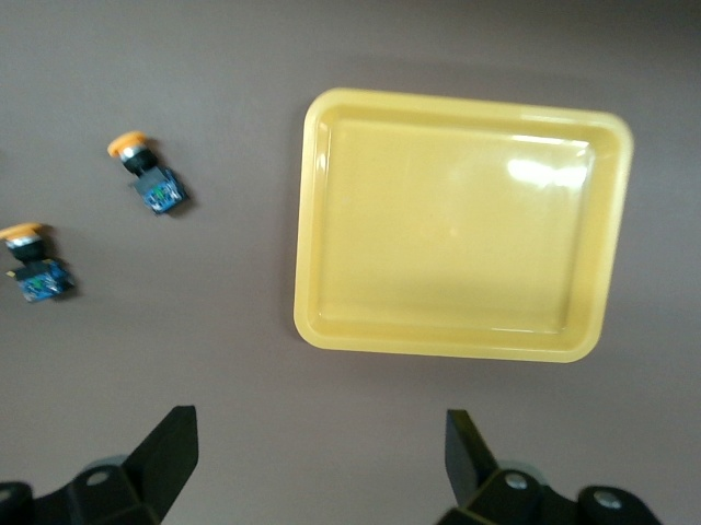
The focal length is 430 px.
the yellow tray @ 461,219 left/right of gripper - Right
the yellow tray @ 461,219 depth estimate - 46.1 cm
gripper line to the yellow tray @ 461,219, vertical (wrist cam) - 7.4 cm up
